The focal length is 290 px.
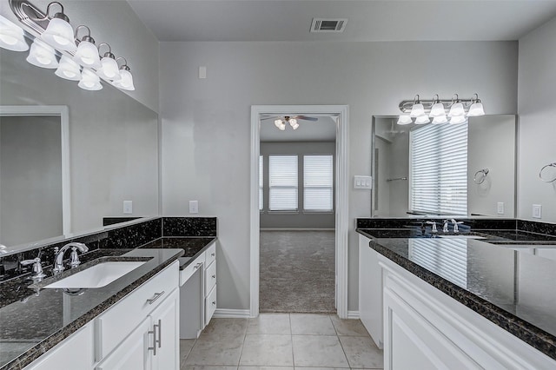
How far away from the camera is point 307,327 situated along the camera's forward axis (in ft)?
8.75

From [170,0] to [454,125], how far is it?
8.92 feet

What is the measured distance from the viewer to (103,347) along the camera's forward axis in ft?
3.35

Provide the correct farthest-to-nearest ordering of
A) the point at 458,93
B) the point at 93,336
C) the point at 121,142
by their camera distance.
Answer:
the point at 458,93, the point at 121,142, the point at 93,336

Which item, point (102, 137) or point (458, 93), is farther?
point (458, 93)

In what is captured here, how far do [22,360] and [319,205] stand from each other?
776 cm

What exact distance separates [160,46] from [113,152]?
1.34m

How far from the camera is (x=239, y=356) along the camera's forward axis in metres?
2.22

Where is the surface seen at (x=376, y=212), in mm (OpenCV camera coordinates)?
(957, 266, 2816)

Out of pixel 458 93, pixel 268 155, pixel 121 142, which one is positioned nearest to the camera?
pixel 121 142

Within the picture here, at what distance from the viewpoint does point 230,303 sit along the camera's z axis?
2.85 metres

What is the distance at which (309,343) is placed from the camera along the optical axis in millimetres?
2395

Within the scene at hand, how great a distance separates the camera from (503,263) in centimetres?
90

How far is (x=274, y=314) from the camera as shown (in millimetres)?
2906

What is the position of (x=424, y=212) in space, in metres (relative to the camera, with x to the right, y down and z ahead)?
(1.44, 0.27, 2.85)

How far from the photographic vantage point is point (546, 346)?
1.55ft

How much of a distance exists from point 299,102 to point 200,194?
4.35 feet

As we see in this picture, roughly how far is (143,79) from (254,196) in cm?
142

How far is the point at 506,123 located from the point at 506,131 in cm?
7

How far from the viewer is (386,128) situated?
2820 millimetres

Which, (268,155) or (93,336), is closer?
(93,336)

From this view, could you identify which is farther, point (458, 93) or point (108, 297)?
point (458, 93)

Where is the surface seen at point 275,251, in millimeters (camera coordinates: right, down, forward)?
(-43, 1327, 5793)
